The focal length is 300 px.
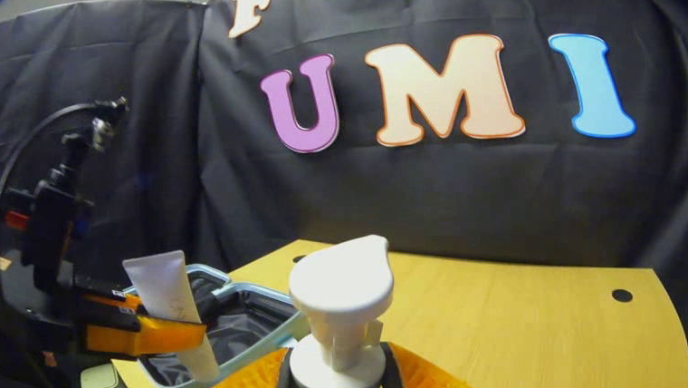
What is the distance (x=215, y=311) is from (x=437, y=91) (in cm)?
79.7

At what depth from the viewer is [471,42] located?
1.987 feet

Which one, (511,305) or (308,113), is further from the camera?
(308,113)

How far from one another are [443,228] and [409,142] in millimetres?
274

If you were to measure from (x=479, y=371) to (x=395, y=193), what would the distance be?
21.85 inches

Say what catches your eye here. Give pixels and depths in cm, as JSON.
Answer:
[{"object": "bench", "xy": [527, 341], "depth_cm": 35.4}, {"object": "pump bottle", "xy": [337, 341], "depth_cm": 9.1}]

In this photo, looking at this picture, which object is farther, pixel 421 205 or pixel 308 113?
pixel 308 113

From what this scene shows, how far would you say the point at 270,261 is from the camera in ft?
2.767

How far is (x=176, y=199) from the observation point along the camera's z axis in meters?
1.078

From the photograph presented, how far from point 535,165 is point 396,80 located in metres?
0.431

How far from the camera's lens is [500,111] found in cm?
60.7

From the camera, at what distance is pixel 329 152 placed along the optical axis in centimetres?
85.9

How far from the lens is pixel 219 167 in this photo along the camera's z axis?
3.687 ft

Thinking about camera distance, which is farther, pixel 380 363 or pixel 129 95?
pixel 129 95

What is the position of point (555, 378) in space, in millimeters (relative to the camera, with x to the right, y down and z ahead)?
(314, 290, 248)

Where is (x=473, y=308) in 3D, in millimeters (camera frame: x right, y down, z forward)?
(260, 252, 493)

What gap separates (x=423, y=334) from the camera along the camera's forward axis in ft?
1.459

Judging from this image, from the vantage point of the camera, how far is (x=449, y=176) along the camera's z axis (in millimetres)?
703
